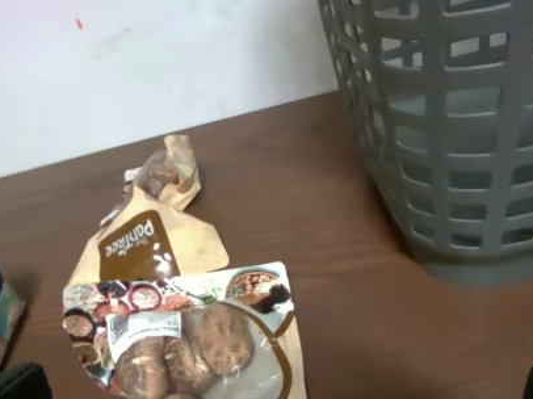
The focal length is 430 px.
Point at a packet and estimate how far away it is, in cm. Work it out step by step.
Location: (200, 360)
Endpoints: (105, 379), (302, 366)
Size in pixels = sqrt((302 - 105)**2 + (379 - 366)**2) = 197 px
Real size ~ 12.3 cm
Distance = focal length * real size / size in pixels = 430 * 12.3 / 197 = 26.8 cm
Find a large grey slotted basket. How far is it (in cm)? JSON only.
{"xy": [503, 92], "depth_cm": 17.4}
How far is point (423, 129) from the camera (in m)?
0.201
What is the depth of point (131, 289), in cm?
29.3
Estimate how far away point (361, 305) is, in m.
0.303
